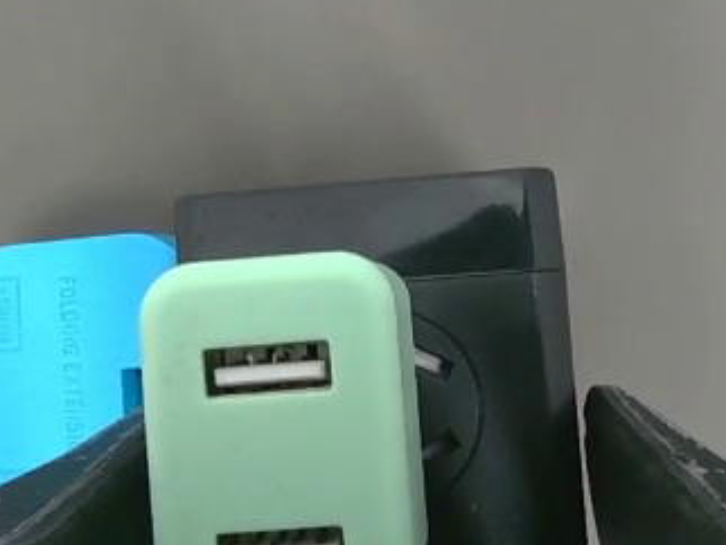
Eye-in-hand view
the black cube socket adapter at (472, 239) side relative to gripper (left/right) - Right.
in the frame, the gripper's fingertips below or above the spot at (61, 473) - Above.
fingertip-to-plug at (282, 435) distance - 6.5 cm.
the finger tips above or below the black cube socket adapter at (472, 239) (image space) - Below.
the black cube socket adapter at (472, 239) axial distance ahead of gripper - 0.6 cm.
